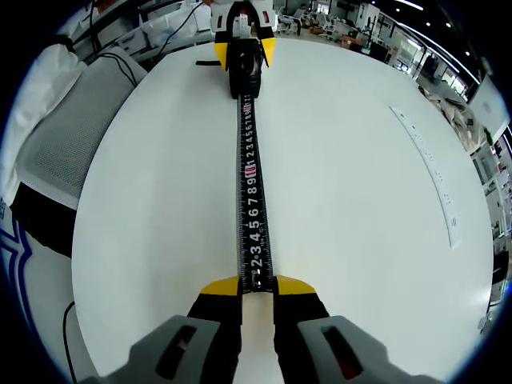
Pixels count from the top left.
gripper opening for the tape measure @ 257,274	2.2 centimetres
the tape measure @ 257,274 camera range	11.3 centimetres
